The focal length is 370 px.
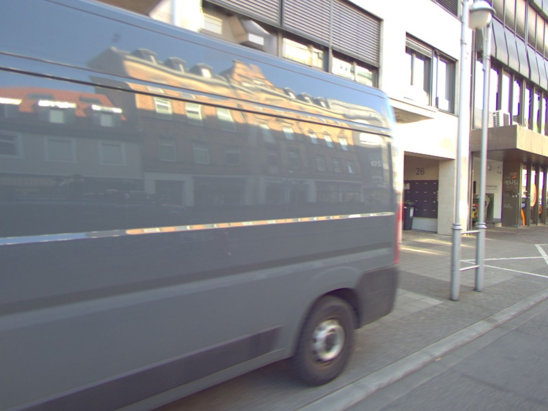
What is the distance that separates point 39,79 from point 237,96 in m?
1.03

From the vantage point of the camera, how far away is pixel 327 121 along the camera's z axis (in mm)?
2775

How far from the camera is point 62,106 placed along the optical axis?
5.49ft

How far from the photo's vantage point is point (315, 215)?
270cm

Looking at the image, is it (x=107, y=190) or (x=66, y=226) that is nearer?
(x=66, y=226)

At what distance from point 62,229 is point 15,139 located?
1.33ft

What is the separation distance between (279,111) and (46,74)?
1.33 metres

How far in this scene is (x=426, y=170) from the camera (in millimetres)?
13845

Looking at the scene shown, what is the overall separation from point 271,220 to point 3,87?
4.94 ft

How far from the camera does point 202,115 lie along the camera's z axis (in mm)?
2123

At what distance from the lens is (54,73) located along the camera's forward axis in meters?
1.66

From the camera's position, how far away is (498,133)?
12.3 meters

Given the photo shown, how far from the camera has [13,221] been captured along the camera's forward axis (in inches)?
62.0

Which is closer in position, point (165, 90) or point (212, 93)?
point (165, 90)

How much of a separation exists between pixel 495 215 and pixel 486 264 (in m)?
11.2

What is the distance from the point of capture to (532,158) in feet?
52.8

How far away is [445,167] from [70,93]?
42.9 feet

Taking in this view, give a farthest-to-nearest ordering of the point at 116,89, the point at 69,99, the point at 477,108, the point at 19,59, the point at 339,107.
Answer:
1. the point at 477,108
2. the point at 339,107
3. the point at 116,89
4. the point at 69,99
5. the point at 19,59

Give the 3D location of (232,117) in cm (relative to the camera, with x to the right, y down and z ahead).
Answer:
(-25, -52, 226)

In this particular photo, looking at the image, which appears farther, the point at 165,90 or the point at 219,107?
the point at 219,107

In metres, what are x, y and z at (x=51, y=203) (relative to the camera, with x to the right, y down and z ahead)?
(-0.96, -0.01, 1.65)

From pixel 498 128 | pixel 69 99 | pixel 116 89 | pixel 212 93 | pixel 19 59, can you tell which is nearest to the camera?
pixel 19 59

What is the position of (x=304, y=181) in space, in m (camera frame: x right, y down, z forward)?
(0.22, -0.17, 2.63)
